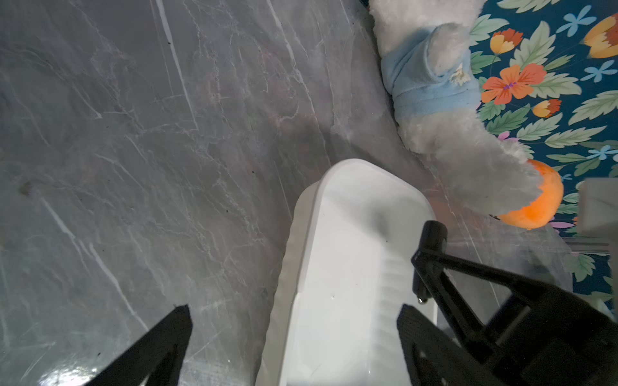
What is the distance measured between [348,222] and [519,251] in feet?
1.620

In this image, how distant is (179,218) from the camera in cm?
18.2

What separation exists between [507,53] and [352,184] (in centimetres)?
36.6

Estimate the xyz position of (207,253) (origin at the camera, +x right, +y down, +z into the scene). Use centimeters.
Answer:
(-8.0, 4.8, 18.8)

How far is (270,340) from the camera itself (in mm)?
185

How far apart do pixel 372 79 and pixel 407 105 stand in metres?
0.072

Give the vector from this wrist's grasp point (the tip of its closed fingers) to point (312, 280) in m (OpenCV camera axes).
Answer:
(0.014, 0.036, 0.135)

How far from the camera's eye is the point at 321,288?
0.234m

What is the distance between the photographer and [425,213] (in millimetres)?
238

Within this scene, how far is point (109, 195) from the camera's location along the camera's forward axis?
0.535 feet

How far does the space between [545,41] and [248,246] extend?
0.505m

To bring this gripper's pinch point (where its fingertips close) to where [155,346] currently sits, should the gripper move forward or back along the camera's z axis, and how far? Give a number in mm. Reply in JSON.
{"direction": "back", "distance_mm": 19}

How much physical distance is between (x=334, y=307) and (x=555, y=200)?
386 mm

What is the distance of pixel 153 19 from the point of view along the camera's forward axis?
194 millimetres

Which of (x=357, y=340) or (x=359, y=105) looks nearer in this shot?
(x=357, y=340)

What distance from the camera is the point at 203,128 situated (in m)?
0.200

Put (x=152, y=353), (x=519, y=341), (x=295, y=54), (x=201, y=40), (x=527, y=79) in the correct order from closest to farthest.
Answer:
(x=152, y=353), (x=519, y=341), (x=201, y=40), (x=295, y=54), (x=527, y=79)

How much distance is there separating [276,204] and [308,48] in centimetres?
19.0

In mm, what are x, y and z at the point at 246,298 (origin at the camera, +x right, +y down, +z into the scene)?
(-48, 89, 198)

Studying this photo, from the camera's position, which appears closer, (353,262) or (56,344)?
(56,344)

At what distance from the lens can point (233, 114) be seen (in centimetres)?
21.5

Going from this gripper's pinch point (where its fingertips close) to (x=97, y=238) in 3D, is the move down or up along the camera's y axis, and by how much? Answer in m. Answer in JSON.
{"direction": "up", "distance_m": 0.021}

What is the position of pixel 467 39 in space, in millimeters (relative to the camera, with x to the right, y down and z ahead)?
(156, -134, 199)

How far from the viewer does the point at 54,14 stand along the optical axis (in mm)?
163

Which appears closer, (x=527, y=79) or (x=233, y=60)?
(x=233, y=60)

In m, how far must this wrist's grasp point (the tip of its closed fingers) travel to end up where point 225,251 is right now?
0.120

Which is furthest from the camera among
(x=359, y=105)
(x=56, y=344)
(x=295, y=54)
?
(x=359, y=105)
